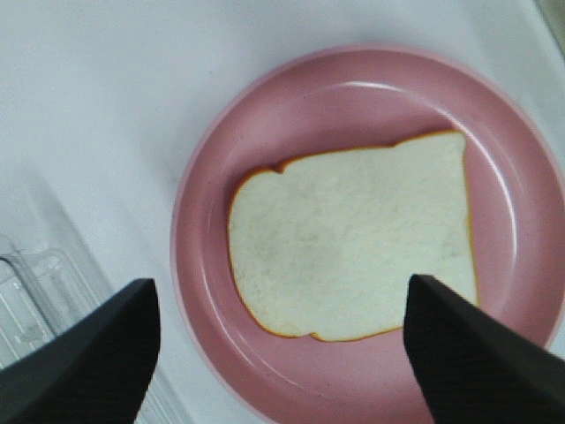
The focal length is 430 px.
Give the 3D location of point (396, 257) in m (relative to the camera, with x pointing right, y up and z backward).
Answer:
(0.061, -0.034, -0.231)

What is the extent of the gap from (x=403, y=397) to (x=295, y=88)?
0.605 ft

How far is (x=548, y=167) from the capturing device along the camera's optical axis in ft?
0.74

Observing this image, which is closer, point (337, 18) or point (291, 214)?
point (291, 214)

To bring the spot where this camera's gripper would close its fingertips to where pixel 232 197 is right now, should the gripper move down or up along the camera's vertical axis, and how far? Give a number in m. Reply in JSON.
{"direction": "up", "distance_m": 0.029}

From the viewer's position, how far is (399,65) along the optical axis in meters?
0.23

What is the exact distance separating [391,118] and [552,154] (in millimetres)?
81

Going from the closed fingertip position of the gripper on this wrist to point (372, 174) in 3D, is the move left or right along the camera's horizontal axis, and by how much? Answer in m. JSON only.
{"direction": "right", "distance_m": 0.048}

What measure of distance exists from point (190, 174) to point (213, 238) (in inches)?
1.64

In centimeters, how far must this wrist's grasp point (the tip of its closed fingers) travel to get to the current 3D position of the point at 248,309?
11.9

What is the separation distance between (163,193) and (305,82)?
104 millimetres

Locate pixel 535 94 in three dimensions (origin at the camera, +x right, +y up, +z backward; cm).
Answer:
(14.7, 5.6, -25.4)

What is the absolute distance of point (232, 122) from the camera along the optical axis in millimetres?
230

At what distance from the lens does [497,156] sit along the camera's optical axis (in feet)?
0.79

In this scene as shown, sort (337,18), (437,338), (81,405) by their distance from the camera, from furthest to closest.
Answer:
1. (337,18)
2. (437,338)
3. (81,405)

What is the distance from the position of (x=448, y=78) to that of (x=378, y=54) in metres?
0.04

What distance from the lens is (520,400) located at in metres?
0.07

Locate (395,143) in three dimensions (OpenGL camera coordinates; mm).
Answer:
(62, 27, -238)

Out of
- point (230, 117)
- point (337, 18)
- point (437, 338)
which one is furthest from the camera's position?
point (337, 18)

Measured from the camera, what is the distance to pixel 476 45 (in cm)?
25.2

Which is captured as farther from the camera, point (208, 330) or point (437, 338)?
point (208, 330)

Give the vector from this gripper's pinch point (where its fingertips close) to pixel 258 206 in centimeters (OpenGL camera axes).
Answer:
(-1.2, 2.5, -11.0)

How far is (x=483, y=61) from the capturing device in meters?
0.25

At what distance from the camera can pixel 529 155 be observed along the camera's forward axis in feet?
0.75

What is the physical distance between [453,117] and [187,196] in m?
0.15

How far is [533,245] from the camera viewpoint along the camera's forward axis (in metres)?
0.24

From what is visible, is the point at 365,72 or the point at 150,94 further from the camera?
the point at 150,94
